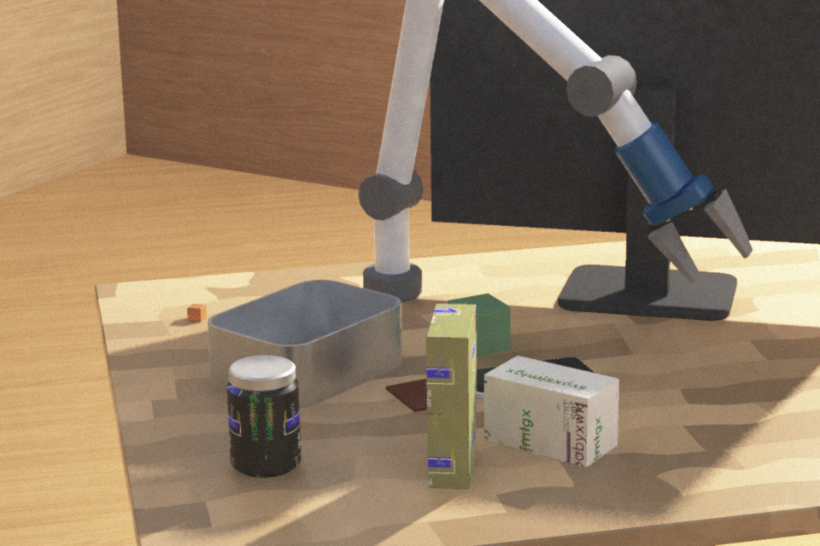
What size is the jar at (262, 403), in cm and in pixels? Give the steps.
Real span ~ 12.5 cm
Opposite edges: (261, 355), (266, 477)
Span in the image = sqrt((266 - 261)**2 + (477 - 355)**2) = 122 px
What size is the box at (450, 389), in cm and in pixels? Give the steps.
Real span ~ 18.7 cm
Opposite edges: (450, 303), (452, 488)
Span in the image = sqrt((452 - 450)**2 + (488 - 303)**2) = 185 px
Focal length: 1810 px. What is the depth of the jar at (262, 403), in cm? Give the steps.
Distance from the camera = focal length * real span / span in the image = 1810 * 12.5 / 122 = 185.5 cm
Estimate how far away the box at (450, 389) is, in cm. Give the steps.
Distance from the camera = focal length * real span / span in the image = 1810 * 18.7 / 185 = 183.0 cm
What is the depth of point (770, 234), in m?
2.303
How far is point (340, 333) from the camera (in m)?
2.045
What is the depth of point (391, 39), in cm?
521.9
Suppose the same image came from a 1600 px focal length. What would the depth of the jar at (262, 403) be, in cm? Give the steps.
Distance from the camera = focal length * real span / span in the image = 1600 * 12.5 / 122 = 163.9 cm
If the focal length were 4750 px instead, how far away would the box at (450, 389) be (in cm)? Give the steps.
Distance from the camera = focal length * real span / span in the image = 4750 * 18.7 / 185 = 480.1 cm
